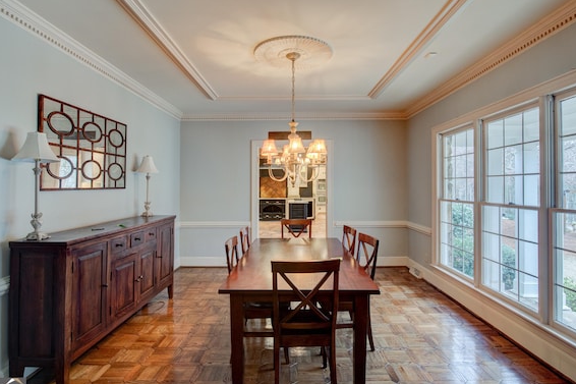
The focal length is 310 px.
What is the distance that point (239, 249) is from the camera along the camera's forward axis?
5.15 m

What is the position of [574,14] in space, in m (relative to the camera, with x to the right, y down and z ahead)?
(1.97, -1.22, 2.09)

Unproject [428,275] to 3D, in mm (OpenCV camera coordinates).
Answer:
(2010, 1184, 4447)

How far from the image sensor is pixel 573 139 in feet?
7.44

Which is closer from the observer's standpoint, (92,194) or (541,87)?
(541,87)

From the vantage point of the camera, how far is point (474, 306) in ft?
11.0

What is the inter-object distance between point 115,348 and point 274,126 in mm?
3779

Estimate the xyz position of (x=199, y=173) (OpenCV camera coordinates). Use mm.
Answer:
(-1523, -324, 5319)

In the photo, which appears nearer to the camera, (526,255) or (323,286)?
(323,286)

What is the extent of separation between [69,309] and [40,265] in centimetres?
36

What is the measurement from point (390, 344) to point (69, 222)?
3.03 metres

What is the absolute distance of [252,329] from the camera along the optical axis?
3141 mm

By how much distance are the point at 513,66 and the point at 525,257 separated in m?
1.70

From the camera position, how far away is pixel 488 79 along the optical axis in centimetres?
305

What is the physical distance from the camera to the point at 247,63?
10.5 ft

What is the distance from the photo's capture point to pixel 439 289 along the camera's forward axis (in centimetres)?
413

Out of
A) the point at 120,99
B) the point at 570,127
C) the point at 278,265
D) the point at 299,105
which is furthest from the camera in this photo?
the point at 299,105

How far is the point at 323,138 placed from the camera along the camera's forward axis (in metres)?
5.24

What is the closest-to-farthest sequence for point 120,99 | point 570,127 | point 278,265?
point 278,265 < point 570,127 < point 120,99

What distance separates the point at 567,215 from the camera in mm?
2333

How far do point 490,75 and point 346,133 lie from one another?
2457mm

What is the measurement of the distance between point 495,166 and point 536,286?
1.18 m

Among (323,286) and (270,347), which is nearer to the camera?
(323,286)
